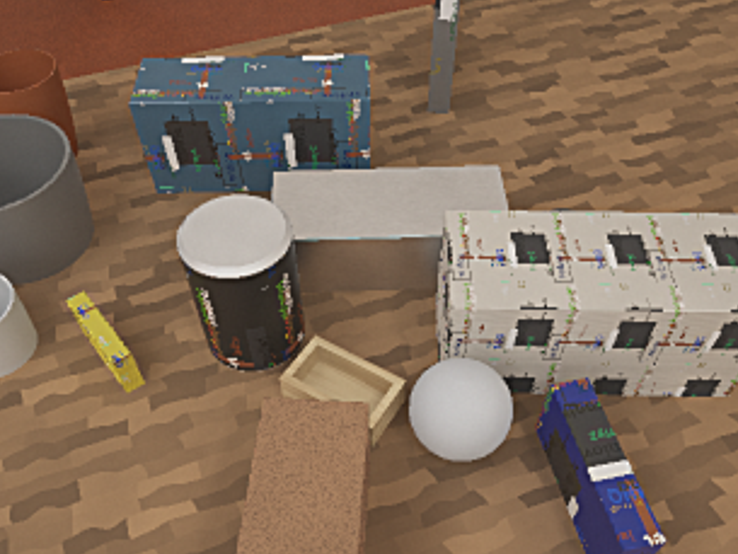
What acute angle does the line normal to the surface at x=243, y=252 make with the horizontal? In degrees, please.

89 degrees

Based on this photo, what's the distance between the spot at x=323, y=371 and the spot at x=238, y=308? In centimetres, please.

8.7 centimetres

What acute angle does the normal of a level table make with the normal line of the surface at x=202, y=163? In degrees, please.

90 degrees

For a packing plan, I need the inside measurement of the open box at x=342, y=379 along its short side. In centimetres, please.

3.2 centimetres

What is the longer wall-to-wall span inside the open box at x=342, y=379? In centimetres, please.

6.3 centimetres

